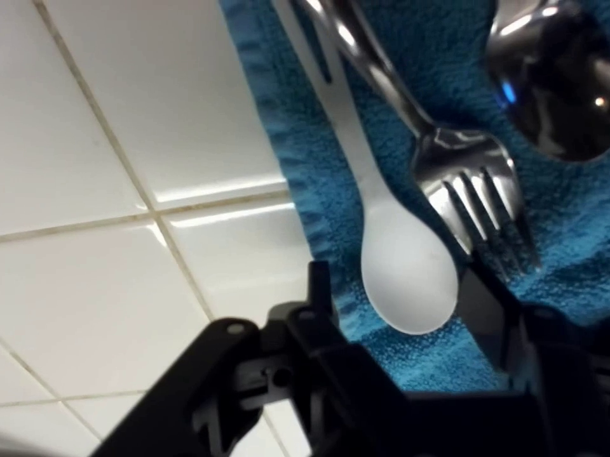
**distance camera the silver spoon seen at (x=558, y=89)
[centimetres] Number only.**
11.9

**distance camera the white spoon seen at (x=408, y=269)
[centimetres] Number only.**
16.5

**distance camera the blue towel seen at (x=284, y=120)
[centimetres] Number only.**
14.1

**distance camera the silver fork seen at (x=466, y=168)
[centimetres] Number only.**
14.0

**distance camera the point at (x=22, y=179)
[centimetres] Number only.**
16.9

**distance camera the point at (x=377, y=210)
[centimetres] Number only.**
15.4

